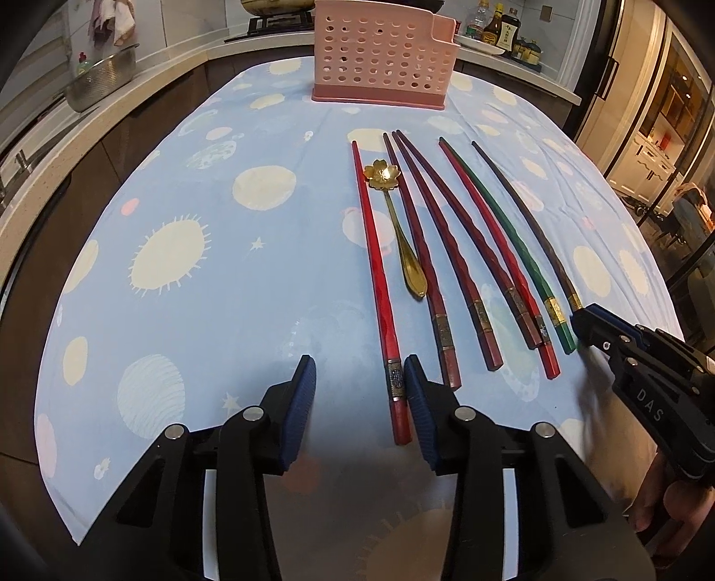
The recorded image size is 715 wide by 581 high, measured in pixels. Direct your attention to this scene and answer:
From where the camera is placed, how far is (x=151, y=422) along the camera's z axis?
0.098 metres

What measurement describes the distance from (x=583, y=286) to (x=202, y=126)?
1.402 ft

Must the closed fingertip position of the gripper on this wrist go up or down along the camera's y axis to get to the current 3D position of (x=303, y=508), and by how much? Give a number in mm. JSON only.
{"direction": "down", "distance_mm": 59}

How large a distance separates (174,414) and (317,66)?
14.59 inches

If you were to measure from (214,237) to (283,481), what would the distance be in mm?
148

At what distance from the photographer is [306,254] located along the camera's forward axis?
0.519 ft

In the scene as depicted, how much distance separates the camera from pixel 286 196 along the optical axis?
184 millimetres

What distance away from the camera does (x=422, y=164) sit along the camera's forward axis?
0.218 metres

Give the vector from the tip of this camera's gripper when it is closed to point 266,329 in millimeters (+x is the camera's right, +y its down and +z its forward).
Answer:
(-46, -15, 1)

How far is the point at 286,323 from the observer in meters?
0.135

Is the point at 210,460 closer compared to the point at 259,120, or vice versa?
the point at 210,460

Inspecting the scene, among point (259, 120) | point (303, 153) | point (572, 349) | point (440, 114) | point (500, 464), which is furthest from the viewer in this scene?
point (440, 114)

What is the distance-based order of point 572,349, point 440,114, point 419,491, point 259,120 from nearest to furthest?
point 419,491 → point 572,349 → point 259,120 → point 440,114

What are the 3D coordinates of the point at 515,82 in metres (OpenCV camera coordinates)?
(0.536, -0.707, 0.619)

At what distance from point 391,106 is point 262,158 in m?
0.195

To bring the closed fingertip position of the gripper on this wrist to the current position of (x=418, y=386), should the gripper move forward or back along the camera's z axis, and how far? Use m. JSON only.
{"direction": "back", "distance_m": 0.034}

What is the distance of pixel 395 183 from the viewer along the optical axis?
197 mm

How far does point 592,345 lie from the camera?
0.130m

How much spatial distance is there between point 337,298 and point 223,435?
9.3 cm

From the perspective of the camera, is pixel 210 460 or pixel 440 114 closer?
pixel 210 460

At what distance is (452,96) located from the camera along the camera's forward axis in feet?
1.180

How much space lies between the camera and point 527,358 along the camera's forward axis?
133 mm

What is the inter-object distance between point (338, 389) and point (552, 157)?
1.344ft

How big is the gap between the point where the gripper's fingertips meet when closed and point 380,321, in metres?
0.024

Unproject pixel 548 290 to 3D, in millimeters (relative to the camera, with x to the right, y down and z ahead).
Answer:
(131, 0, 156)

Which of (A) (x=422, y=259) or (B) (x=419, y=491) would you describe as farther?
(A) (x=422, y=259)

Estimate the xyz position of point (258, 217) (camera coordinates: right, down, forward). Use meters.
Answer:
(-0.066, -0.048, 0.172)
